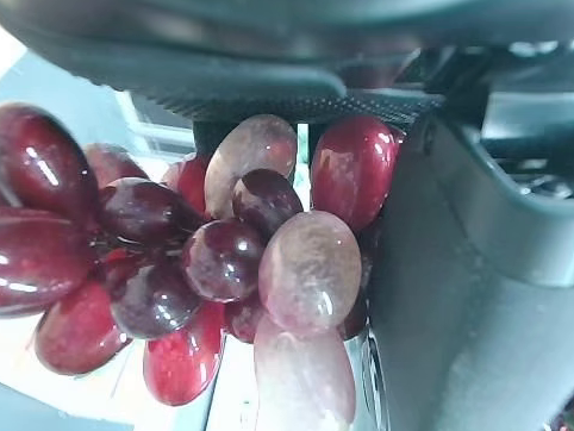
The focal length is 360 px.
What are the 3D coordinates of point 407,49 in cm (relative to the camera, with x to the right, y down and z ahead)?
(1.4, -1.9, 4.1)

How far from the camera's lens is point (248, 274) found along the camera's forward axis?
0.07 m

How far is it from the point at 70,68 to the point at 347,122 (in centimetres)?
5.2

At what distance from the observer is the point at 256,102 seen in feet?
0.27

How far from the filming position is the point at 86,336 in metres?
0.07

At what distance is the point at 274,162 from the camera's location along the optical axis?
8.3 cm

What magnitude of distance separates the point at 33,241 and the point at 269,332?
45mm

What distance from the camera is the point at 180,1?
1.47 inches

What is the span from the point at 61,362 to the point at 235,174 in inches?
2.00

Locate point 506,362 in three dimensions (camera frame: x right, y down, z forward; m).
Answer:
(0.029, 0.019, 0.046)

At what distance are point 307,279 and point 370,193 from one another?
0.02 metres

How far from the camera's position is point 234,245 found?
0.07 meters

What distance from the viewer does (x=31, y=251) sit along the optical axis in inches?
2.47

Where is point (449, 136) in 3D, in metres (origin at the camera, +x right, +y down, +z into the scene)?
(0.021, -0.010, 0.046)

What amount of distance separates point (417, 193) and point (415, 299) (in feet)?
0.05

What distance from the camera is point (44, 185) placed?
67 millimetres

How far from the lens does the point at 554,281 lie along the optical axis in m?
0.04

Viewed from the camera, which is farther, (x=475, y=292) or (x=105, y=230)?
(x=105, y=230)

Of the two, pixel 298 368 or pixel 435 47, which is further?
pixel 298 368

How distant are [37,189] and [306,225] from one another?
0.05 meters

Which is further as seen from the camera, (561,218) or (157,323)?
(157,323)
